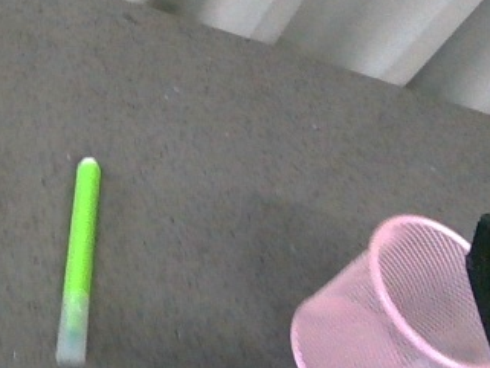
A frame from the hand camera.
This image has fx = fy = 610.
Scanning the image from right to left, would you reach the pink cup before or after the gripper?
before
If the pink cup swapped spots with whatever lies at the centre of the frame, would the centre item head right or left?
right
